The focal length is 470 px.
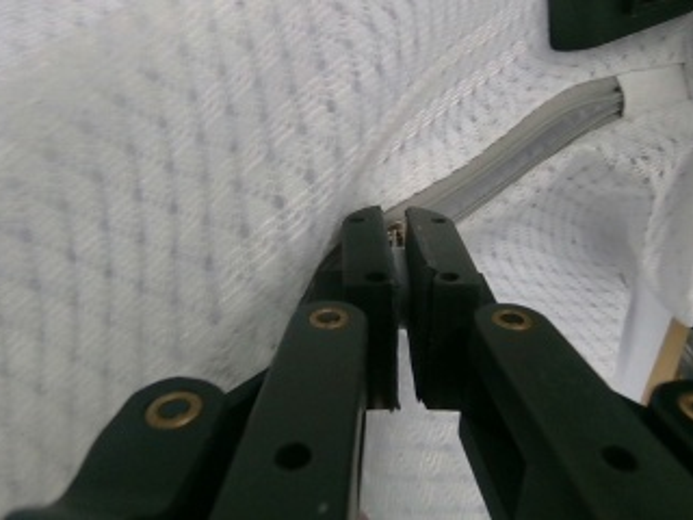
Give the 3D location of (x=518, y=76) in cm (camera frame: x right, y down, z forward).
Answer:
(5.6, -6.0, 15.1)

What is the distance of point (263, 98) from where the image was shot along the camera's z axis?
0.119 metres

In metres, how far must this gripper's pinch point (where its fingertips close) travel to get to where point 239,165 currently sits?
0.049

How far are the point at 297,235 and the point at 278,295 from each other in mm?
15

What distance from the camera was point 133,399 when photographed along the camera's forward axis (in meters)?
0.062

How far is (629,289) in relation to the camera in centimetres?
17.2

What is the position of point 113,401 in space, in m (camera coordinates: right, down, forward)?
(-0.047, 0.029, 0.096)

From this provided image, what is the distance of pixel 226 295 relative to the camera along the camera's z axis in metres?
0.109

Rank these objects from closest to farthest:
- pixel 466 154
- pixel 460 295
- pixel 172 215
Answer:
pixel 460 295 → pixel 172 215 → pixel 466 154

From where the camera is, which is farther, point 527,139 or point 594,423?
point 527,139

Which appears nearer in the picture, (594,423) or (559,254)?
(594,423)

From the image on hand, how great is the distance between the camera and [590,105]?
155 mm

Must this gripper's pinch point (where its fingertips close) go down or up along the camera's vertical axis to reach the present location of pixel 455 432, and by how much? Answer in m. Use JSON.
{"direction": "down", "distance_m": 0.037}

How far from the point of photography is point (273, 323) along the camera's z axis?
103 millimetres

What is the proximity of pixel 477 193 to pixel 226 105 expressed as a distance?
0.077 meters

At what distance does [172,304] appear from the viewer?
10.4cm

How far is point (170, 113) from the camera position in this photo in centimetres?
10.9

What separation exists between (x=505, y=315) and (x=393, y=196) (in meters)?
0.062

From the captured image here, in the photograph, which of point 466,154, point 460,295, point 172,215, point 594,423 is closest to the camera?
point 594,423

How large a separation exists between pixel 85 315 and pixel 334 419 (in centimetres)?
6.6

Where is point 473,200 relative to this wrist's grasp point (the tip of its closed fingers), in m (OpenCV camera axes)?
(0.025, -0.025, 0.029)

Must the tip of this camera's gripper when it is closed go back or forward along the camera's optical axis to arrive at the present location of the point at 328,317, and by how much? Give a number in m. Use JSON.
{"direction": "back", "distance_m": 0.035}

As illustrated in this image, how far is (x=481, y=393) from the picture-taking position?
0.073m

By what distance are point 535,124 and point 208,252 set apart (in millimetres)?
111

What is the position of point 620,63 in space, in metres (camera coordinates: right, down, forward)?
(0.094, -0.067, 0.157)

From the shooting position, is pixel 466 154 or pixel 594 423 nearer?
pixel 594 423
